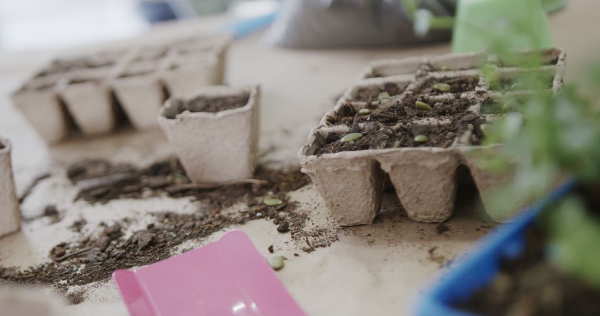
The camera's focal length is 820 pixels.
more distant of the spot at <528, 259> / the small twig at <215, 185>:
The small twig at <215, 185>.
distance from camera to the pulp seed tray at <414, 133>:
0.47 m.
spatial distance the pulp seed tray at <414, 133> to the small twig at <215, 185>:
0.17 m.
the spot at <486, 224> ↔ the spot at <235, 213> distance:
0.16 m.
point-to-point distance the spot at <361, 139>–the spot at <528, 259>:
0.14 m.
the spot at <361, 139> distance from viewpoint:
0.48 m.
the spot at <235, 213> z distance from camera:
0.54 m.
